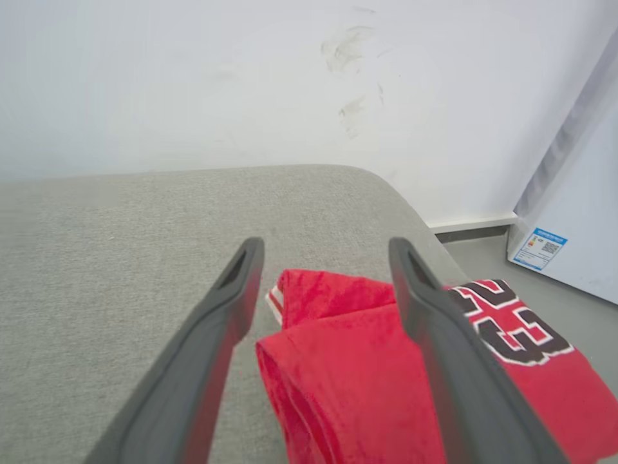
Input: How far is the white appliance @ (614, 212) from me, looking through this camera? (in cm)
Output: 61.3 centimetres
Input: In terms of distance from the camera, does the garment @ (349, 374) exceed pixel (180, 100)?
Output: No
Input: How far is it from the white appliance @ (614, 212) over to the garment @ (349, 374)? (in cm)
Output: 78.1 centimetres
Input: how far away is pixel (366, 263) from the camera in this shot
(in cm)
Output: 28.2 centimetres
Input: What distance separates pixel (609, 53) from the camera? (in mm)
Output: 568 millimetres
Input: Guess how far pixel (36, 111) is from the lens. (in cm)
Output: 44.5 centimetres
